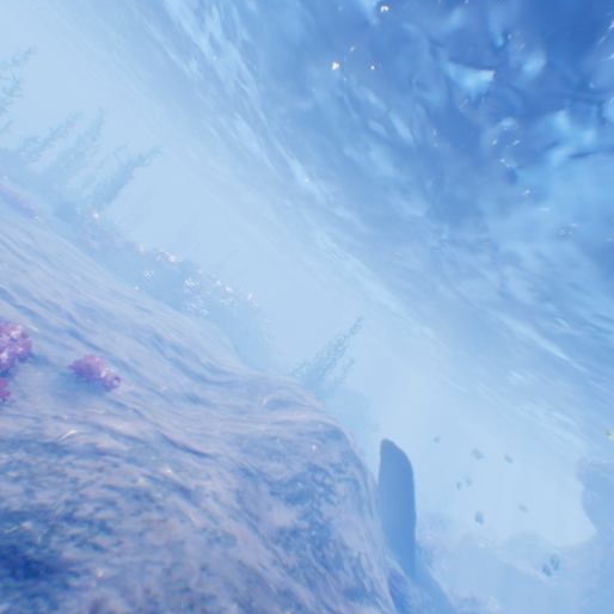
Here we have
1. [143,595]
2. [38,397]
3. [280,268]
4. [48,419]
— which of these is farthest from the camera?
[280,268]

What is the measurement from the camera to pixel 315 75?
14515 mm

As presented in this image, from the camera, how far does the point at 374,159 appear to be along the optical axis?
16820 mm

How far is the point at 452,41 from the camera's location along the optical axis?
31.1ft

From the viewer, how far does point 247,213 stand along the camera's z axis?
5007 centimetres

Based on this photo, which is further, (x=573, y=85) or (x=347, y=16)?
(x=347, y=16)

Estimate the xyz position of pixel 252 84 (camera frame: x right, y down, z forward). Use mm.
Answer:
(-2802, -11432, 18663)

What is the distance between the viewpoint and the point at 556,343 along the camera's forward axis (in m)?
19.8

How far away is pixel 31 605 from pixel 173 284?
24589mm

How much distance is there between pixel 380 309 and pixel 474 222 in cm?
2657

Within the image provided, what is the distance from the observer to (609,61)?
766 centimetres

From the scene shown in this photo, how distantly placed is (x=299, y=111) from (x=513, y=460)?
6805 cm

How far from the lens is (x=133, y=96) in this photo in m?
40.1

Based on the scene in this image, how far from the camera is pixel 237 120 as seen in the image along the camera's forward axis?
2434 centimetres

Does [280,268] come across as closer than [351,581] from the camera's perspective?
No

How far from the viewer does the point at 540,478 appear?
6101 centimetres

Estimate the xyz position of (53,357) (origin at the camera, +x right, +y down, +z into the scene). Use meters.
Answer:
(-6.24, 1.22, 9.15)

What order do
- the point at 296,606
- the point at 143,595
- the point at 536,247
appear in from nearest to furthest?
1. the point at 143,595
2. the point at 296,606
3. the point at 536,247

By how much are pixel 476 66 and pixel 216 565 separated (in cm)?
1185

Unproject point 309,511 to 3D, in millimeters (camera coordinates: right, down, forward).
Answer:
(34, 4121, 8089)

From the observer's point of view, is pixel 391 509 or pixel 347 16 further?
pixel 391 509

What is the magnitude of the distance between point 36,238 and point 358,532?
56.7 ft

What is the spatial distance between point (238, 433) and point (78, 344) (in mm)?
5133
